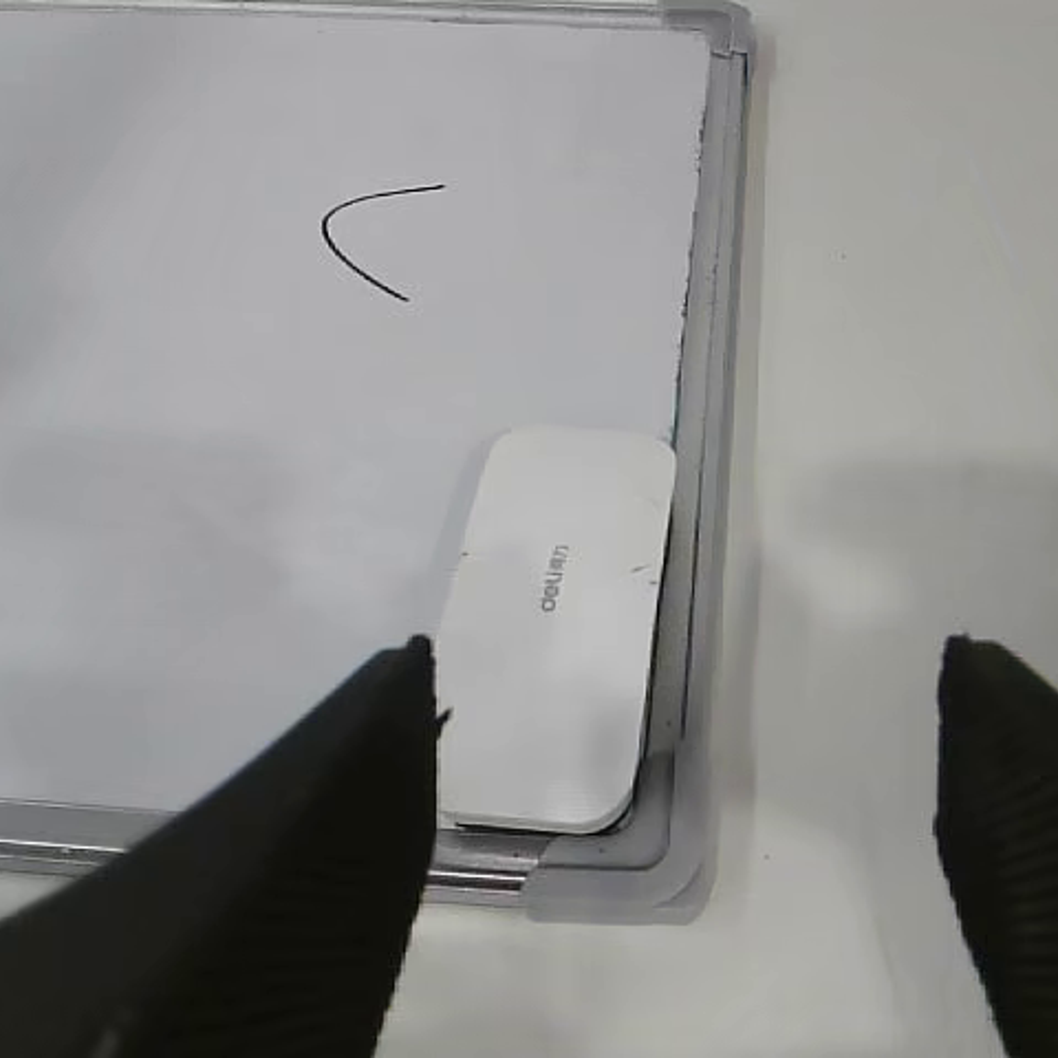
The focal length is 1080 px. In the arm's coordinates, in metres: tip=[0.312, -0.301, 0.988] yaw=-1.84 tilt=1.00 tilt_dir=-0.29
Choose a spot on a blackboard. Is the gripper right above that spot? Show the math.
Blackboard: at (206, 488)
Spot straight below the gripper: (649, 999)
Error right in the image ≈ -0.154 m
Error up in the image ≈ 0.165 m
Image right, in the arm's axes = (cos(yaw), sin(yaw)) = (cos(-1.84), sin(-1.84)) = (-0.266, -0.964)
Image up, in the arm's axes = (-sin(yaw), cos(yaw)) = (0.964, -0.266)
Move = error right * image right + error up * image up = -0.154 * (-0.266, -0.964) + 0.165 * (0.964, -0.266) = (0.200, 0.105) m
Goal = tip + move = (0.312, -0.301) + (0.200, 0.105) = (0.512, -0.196) m
Distance to move = sqrt(0.200^2 + 0.105^2) = 0.226 m
Lined up (within 0.02 m)? 0.226 >= 0.02, so no
